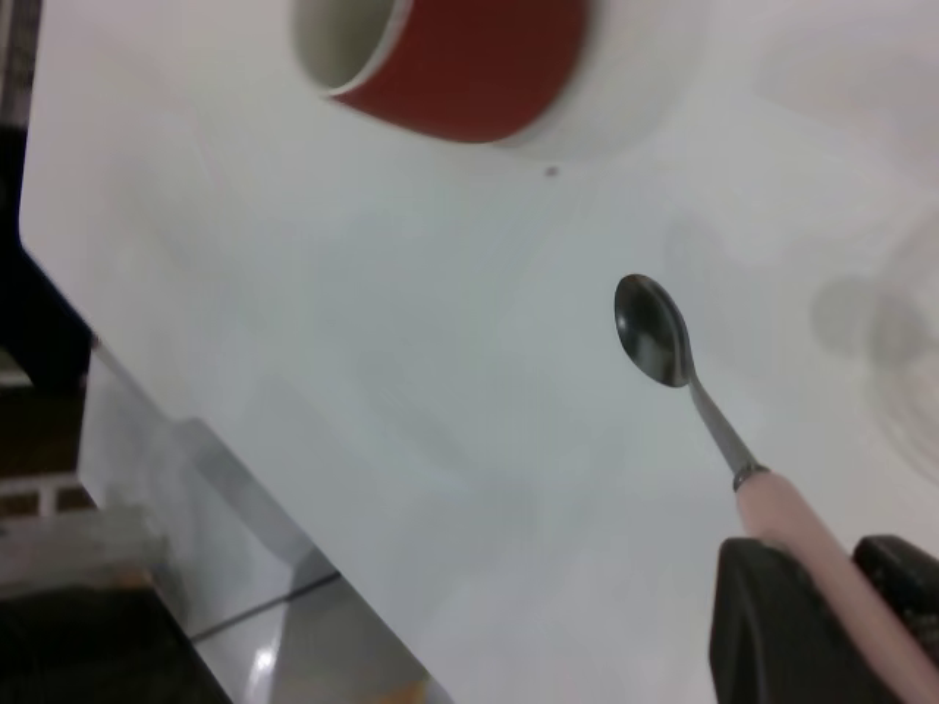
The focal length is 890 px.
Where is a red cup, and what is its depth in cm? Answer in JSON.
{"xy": [451, 69], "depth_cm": 31.7}
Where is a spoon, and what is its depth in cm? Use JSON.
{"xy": [663, 341], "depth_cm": 21.1}
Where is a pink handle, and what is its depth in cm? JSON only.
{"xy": [875, 629], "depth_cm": 11.8}
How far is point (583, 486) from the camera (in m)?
0.360
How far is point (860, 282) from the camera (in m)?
0.275
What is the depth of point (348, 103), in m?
0.323
